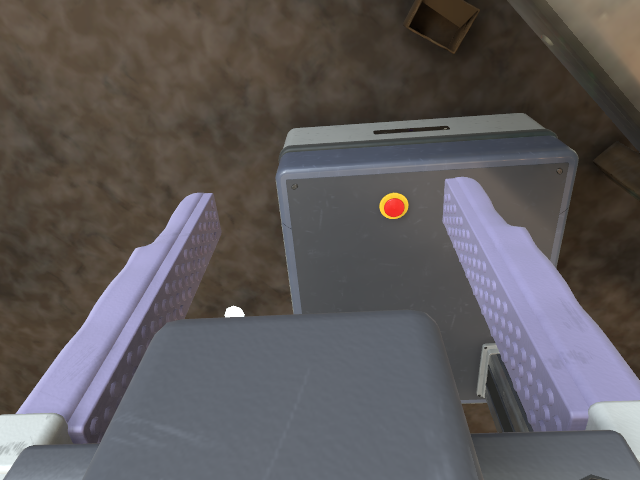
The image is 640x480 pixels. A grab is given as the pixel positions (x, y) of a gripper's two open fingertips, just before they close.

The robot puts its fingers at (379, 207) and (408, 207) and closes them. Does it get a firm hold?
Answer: Yes

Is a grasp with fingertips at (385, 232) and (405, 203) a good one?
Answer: No

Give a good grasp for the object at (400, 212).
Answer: [[369, 203], [418, 209]]

